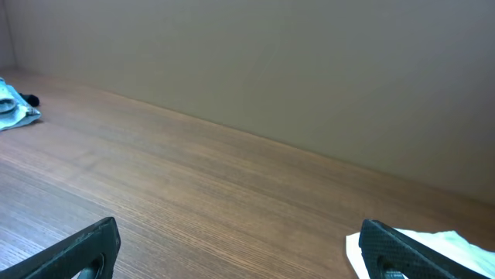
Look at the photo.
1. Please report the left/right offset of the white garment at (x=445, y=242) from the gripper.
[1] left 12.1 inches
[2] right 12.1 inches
[2] right 12.1 inches
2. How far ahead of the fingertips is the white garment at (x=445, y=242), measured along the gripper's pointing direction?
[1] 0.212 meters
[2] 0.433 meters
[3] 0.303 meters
[1] 0.212 meters
